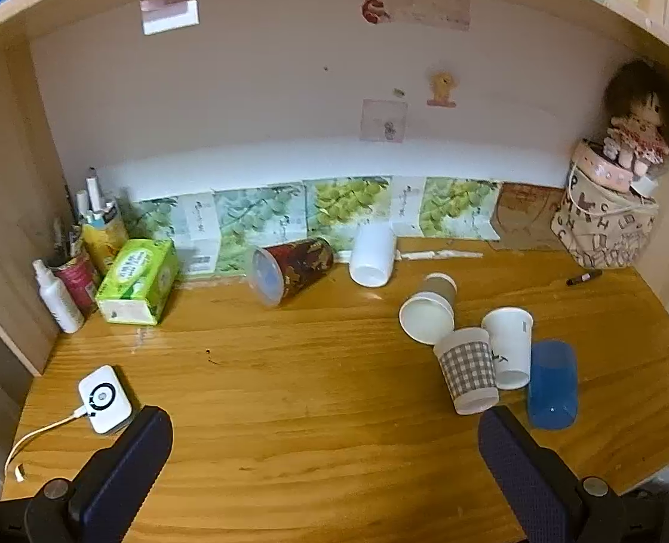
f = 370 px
- does pixel column 42, row 363 sit further than 900 mm away from the lens
Options: Yes | No
- No
- Is the separation between pixel column 196, row 217 and the camera under 300 mm?
Options: No | Yes
- No
- I need to know: is pixel column 501, row 47 over 1000 mm from the camera?
Options: No | Yes
- No
- Distance of pixel column 202, row 484 from the lens?
Options: 320 mm | 703 mm | 145 mm
- 320 mm
- Depth of pixel column 220, row 3 from the viewer?
Options: 390 mm | 681 mm
- 390 mm
- What distance is there between pixel column 42, row 363 and pixel column 501, row 47?
Options: 1886 mm | 860 mm | 9060 mm | 4134 mm
- 860 mm
- Estimate depth: pixel column 430, row 317.
Options: 282 mm | 455 mm | 175 mm
- 455 mm
